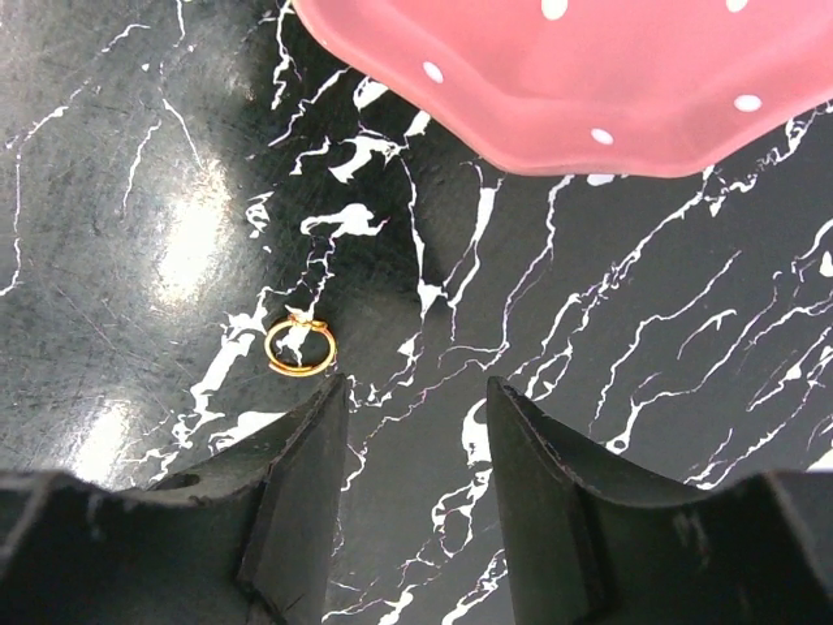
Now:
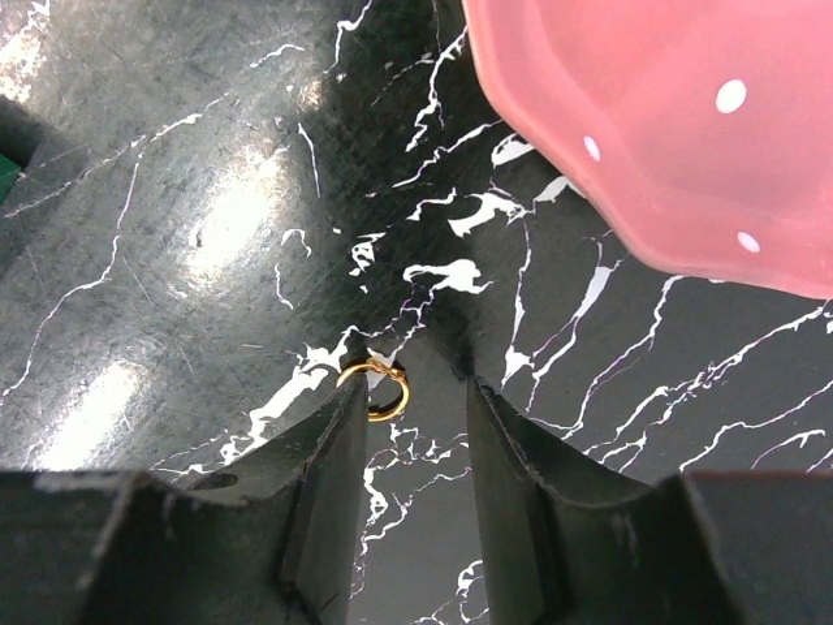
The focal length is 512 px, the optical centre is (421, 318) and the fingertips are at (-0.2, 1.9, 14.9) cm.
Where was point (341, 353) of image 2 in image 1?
[262, 315]
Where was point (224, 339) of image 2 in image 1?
[146, 321]
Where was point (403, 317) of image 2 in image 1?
[312, 270]
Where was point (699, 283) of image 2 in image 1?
[581, 188]
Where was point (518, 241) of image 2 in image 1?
[400, 177]
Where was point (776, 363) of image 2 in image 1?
[673, 253]
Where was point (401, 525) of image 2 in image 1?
[363, 473]
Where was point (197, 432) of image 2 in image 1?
[145, 418]
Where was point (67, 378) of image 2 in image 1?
[5, 387]
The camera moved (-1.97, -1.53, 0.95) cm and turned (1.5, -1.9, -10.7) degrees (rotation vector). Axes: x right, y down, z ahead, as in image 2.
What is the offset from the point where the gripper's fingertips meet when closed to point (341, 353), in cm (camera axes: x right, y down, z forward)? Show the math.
In image 1: (262, 315)
Lens distortion: small
With the camera's turn undone = (262, 315) rotated by (-1.5, 1.9, 10.7) degrees = (282, 301)
Parallax in x = 282 - 341 = -59 px
Pixels from centre = 282 - 421 = -139 px
Depth = (focal length · move right - pixels from centre · move ahead) / parallax = (512 · (-1.97) - (-139) · 0.95) / (-59) = (-1008.64 - (-132.05)) / (-59) = -876.59 / (-59) = 14.9 cm
Right of the camera = (x - centre x) · depth / focal length = (341 - 421) · 14.9 / 512 = -2.3 cm
Down from the camera = (y - centre y) · depth / focal length = (353 - 318) · 14.9 / 512 = 1.0 cm
From the fingertips = (right, down, depth) - fingertips = (-2.3, 1.0, 14.9) - (-0.2, 1.9, 14.9) = (-2.1, -0.9, 0.0) cm
Is that point where the fingertips would close? maybe
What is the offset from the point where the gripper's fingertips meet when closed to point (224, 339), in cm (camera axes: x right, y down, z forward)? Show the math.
In image 1: (146, 321)
Lens distortion: small
With the camera's turn undone = (146, 321) rotated by (-1.5, 1.9, 10.7) degrees = (171, 286)
Parallax in x = 171 - 224 = -53 px
Pixels from centre = 171 - 421 = -250 px
Depth = (focal length · move right - pixels from centre · move ahead) / parallax = (512 · (-1.97) - (-250) · 0.95) / (-53) = (-1008.64 - (-237.5)) / (-53) = -771.14 / (-53) = 14.5 cm
Right of the camera = (x - centre x) · depth / focal length = (224 - 421) · 14.5 / 512 = -5.6 cm
Down from the camera = (y - centre y) · depth / focal length = (339 - 318) · 14.5 / 512 = 0.6 cm
From the fingertips = (right, down, depth) - fingertips = (-5.6, 0.6, 14.5) - (-0.2, 1.9, 14.9) = (-5.4, -1.3, -0.4) cm
Is that point where the fingertips would close? no
